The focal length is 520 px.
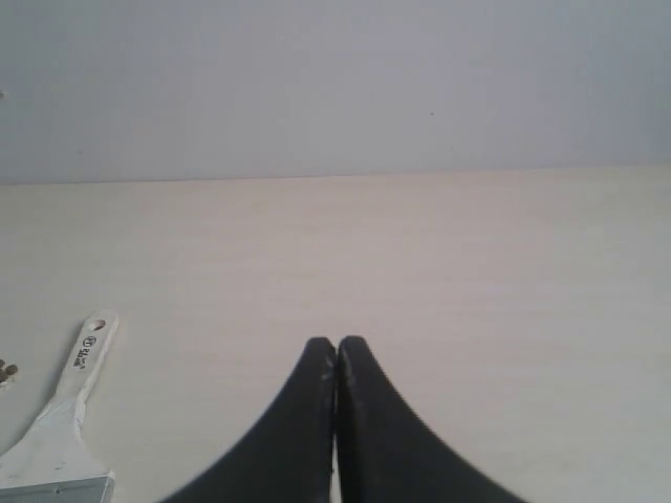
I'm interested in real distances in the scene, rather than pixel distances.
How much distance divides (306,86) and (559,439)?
1.517 feet

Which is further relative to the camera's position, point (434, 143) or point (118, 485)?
point (434, 143)

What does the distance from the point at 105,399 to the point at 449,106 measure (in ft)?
1.599

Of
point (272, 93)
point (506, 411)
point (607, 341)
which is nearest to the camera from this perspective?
point (506, 411)

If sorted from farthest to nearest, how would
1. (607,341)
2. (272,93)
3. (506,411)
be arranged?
1. (272,93)
2. (607,341)
3. (506,411)

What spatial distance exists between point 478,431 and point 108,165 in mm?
575

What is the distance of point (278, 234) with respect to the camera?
56.5 cm

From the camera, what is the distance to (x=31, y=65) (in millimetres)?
630

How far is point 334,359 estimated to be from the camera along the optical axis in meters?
0.104

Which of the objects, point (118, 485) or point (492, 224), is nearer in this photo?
point (118, 485)

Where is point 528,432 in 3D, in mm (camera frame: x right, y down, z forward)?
(126, 130, 337)

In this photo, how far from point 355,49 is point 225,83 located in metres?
0.162

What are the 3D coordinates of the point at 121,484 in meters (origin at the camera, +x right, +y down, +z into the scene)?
(-0.128, 0.152, 0.313)

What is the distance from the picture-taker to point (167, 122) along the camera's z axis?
0.659 m

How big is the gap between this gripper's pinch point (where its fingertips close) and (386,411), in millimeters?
37

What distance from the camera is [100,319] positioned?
0.447 metres

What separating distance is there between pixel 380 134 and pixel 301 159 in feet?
0.354

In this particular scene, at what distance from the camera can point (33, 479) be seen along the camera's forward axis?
31.6 centimetres

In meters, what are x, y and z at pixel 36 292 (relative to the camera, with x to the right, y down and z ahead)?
(-0.277, 0.058, 0.486)

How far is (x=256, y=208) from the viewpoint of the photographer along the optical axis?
62.1 cm

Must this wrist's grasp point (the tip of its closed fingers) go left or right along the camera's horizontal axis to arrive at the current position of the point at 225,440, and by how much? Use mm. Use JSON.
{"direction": "left", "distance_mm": 69}

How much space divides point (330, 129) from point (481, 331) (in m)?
0.340

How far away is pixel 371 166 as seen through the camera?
0.681m

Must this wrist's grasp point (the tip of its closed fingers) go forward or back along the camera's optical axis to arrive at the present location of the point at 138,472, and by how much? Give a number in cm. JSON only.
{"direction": "forward", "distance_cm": 20.1}

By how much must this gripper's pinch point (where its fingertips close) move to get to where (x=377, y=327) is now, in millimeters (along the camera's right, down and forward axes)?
(37, 48, 307)

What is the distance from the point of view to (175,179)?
70.2 centimetres
